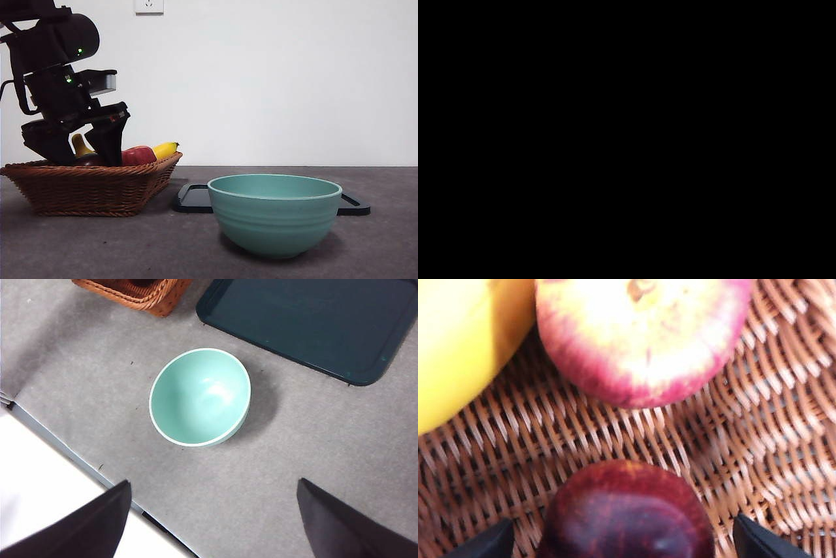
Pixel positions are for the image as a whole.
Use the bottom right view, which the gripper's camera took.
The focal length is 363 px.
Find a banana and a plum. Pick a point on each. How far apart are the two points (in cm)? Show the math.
Banana: at (438, 342), depth: about 10.7 cm
Plum: at (625, 546), depth: about 9.9 cm
Difference in the image plane: about 8.0 cm
Depth difference = 10.7 - 9.9 = 0.8 cm
Distance = sqrt(difference in the image plane^2 + depth difference^2) = sqrt(8.0^2 + 0.8^2) = 8.0 cm
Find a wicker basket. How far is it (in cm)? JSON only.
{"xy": [779, 430], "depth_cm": 14.8}
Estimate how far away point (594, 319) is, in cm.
10.3
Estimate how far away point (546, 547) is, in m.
0.110
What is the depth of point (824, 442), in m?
0.135
